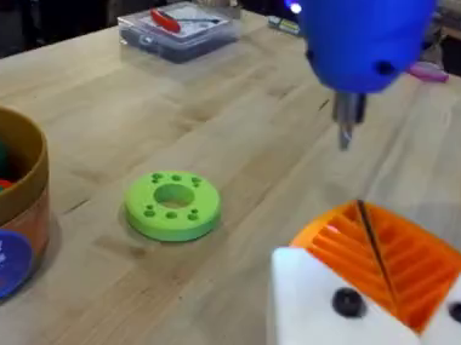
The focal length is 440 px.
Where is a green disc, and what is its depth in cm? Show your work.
Position in the image: (172, 199)
Endpoints: (124, 206), (220, 206)
Apparent size = 220 - 124 = 96 px
Real size ~ 8.6 cm
Depth = focal length * real size / apparent size = 440 * 8.6 / 96 = 39.4 cm
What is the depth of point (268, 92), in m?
0.677
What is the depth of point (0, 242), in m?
0.281
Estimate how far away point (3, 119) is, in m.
0.342
